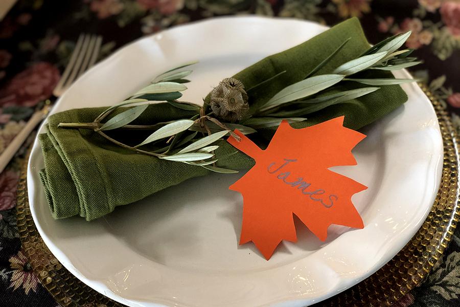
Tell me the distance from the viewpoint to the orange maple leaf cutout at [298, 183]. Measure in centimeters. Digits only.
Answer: 36.0
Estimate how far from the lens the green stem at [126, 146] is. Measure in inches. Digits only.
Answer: 14.7
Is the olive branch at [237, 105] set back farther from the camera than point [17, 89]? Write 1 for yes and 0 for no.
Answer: 0
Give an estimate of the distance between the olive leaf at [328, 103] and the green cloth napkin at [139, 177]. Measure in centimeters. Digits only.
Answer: 12.9
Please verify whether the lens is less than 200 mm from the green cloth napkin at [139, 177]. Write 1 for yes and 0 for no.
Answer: 0
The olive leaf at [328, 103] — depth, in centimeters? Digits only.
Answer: 38.7
